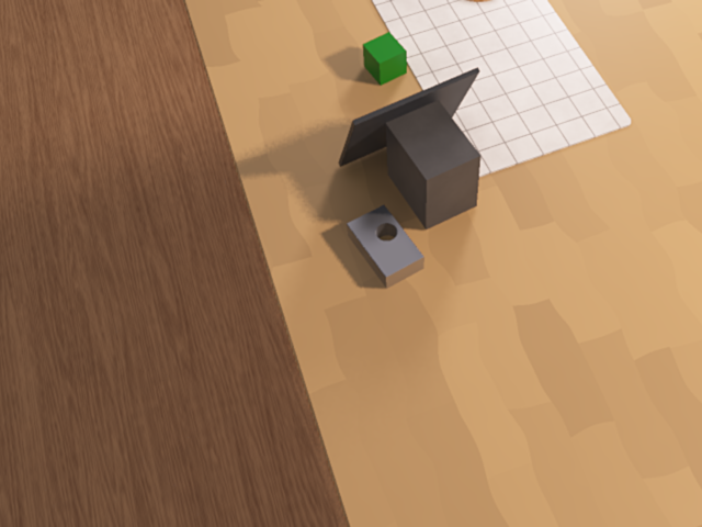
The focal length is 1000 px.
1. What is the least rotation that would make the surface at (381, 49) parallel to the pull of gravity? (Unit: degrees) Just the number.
90
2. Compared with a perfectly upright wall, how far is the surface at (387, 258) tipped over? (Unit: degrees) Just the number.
90
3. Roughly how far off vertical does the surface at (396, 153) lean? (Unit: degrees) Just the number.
0
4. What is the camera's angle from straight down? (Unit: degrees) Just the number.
33
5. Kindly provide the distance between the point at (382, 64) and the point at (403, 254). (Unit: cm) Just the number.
27
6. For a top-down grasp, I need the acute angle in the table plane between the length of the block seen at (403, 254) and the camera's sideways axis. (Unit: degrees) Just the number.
59
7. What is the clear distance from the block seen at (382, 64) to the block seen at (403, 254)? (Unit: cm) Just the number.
20
